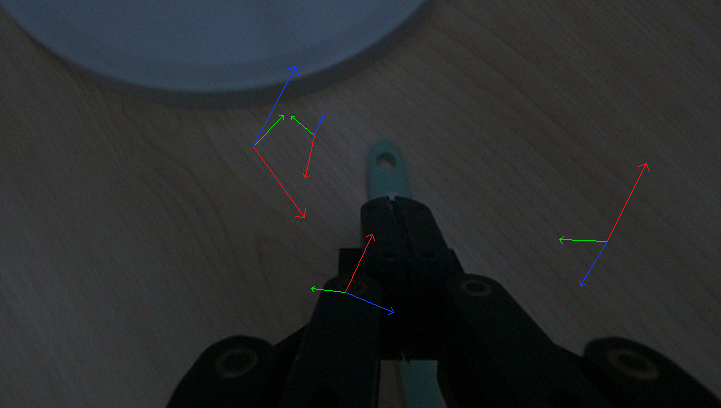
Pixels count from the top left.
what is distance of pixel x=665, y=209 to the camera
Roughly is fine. about 6 inches
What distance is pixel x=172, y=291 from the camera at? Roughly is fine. about 5 inches
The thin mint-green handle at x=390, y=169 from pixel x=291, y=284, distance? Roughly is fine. about 2 inches
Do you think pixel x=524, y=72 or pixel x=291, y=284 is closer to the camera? pixel x=291, y=284
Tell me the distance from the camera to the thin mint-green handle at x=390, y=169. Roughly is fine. about 6 inches
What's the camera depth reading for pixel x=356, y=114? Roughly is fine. about 6 inches
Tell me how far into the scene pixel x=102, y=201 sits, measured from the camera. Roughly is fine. about 5 inches
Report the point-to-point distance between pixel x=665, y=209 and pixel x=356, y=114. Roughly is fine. about 5 inches
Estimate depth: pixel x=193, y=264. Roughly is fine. about 5 inches
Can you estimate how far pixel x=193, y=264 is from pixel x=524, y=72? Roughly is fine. about 6 inches
